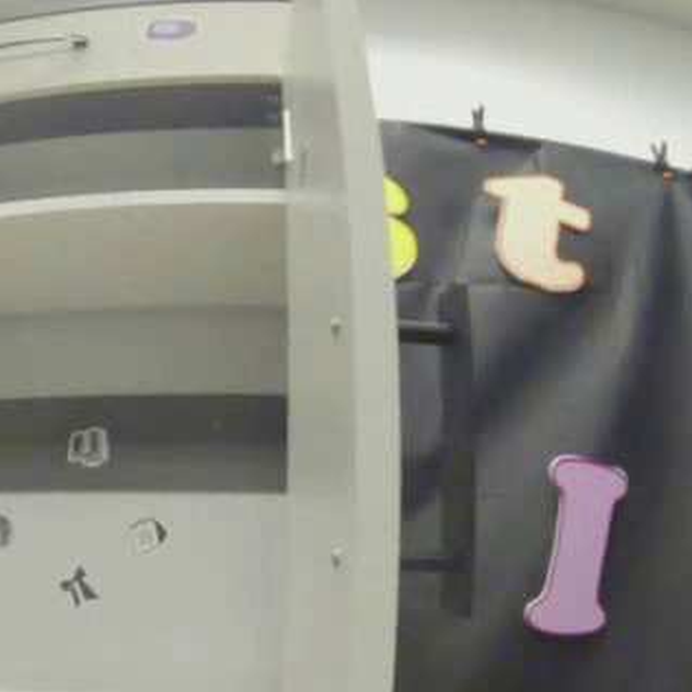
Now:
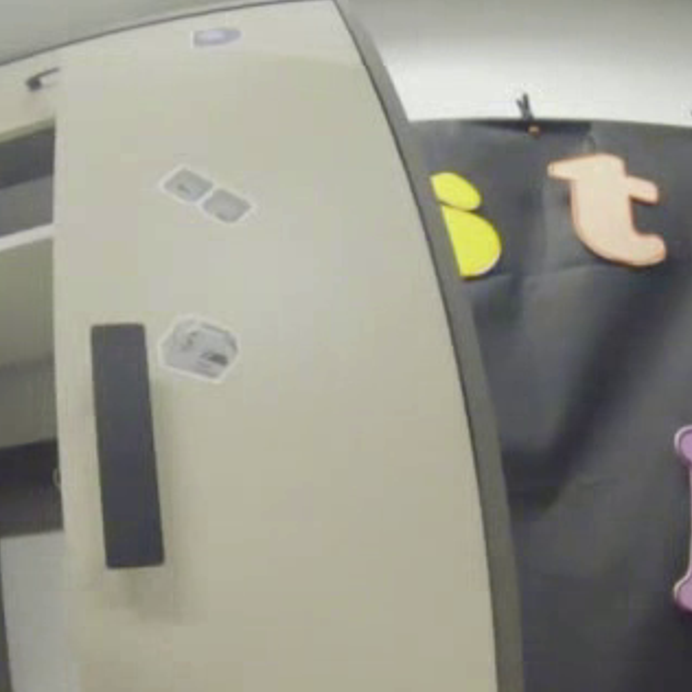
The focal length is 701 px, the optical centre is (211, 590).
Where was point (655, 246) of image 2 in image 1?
[574, 274]
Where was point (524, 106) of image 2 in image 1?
[478, 117]
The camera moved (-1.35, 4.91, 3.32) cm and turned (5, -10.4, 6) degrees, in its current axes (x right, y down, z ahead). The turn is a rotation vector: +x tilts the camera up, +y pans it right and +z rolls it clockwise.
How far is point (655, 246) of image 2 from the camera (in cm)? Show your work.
Match in image 1: (574, 274)
Lens distortion: too large to triangulate
Estimated depth ~ 81.3 cm
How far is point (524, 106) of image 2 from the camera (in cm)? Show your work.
Match in image 1: (478, 117)
Lens distortion: too large to triangulate
Estimated depth ~ 89.7 cm
